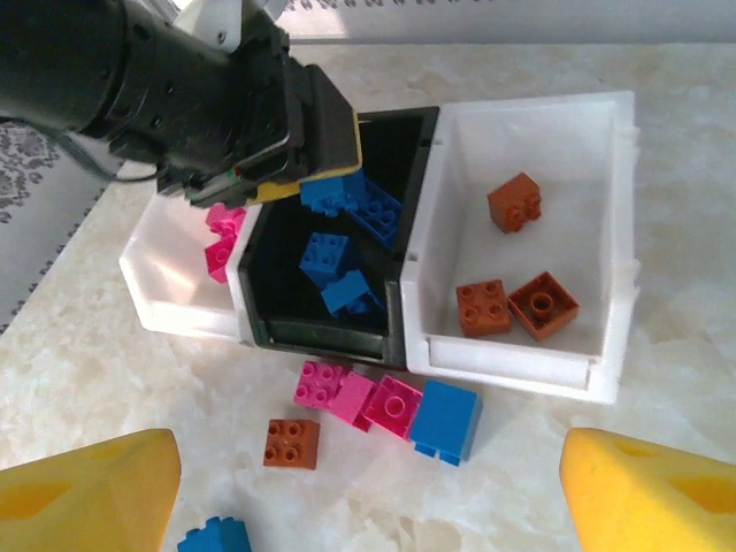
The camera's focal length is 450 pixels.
**How far ahead of the fingertips is the black tray seen at (x=259, y=312), measured along the gripper's pointing direction?**
216 millimetres

**Sideways move to line up with the black tray seen at (x=259, y=312), please.**
78 millimetres left

